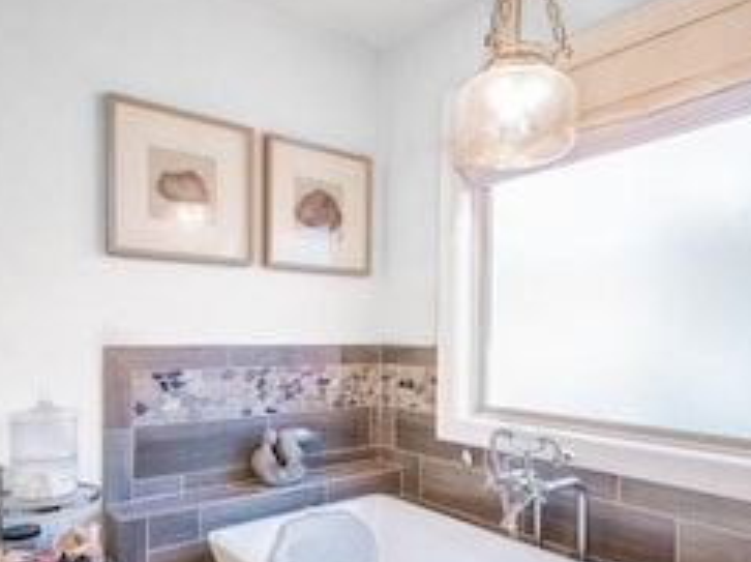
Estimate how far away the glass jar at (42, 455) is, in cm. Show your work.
Endpoints: (43, 397), (43, 500)
Real size ~ 31.5 cm
Apparent size = 500 - 397 = 103 px
Focal length ~ 630 px
Depth = focal length * real size / apparent size = 630 * 31.5 / 103 = 192.7 cm
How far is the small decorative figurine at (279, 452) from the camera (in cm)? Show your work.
Endpoints: (251, 456), (308, 456)
Real size ~ 20.8 cm
Apparent size = 308 - 251 = 57 px
Depth = focal length * real size / apparent size = 630 * 20.8 / 57 = 229.9 cm
